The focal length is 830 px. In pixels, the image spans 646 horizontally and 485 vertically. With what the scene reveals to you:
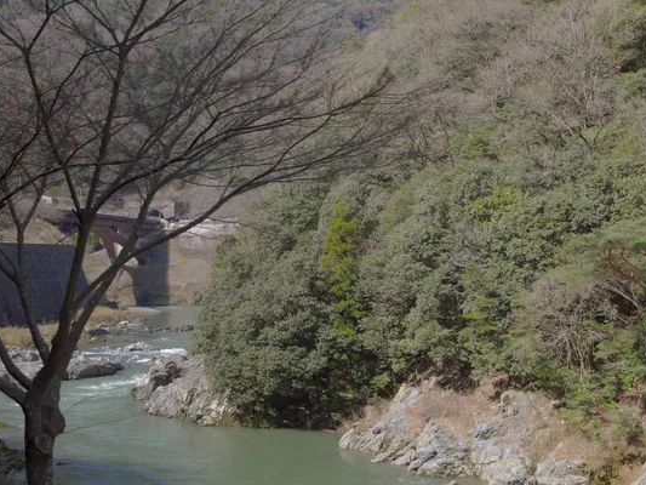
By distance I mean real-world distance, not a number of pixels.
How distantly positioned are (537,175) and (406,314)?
398 cm

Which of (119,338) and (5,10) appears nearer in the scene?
(5,10)

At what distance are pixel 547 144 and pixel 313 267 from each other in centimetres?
664

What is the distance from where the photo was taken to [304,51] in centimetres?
612

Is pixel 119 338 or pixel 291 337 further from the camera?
pixel 119 338

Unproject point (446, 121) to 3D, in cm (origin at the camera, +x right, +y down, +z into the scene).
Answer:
(337, -329, 2262)

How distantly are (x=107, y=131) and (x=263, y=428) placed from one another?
12.9m

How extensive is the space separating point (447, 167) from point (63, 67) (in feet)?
47.7

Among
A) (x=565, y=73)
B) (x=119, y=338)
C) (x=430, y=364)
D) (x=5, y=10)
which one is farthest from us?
(x=119, y=338)

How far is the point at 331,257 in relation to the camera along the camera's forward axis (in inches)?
736

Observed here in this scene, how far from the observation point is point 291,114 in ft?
20.3

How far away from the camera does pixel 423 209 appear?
1772cm

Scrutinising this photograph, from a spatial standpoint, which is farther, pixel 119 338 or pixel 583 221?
pixel 119 338

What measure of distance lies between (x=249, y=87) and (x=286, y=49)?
401mm

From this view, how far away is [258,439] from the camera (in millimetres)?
16836

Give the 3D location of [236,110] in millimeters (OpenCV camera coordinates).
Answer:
(-643, -983, 6191)

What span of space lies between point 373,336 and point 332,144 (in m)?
11.5

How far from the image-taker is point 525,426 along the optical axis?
1409 centimetres

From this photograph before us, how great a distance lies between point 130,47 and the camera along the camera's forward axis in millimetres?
5929

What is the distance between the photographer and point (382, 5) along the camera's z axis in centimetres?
3308

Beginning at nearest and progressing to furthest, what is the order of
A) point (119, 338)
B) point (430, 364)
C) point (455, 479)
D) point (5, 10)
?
point (5, 10) → point (455, 479) → point (430, 364) → point (119, 338)

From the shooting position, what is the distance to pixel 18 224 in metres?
6.91

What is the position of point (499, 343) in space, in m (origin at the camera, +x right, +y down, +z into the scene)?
(3.29, 1.88, 15.44)
